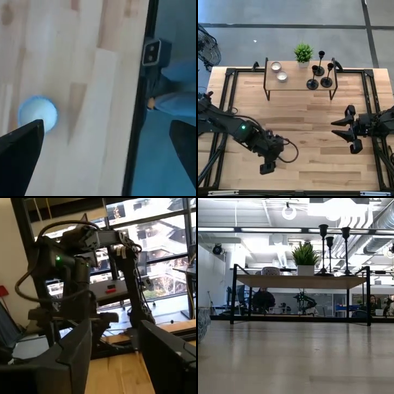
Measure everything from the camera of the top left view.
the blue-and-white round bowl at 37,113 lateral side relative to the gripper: left
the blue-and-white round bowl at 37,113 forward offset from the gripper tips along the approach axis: 165 mm
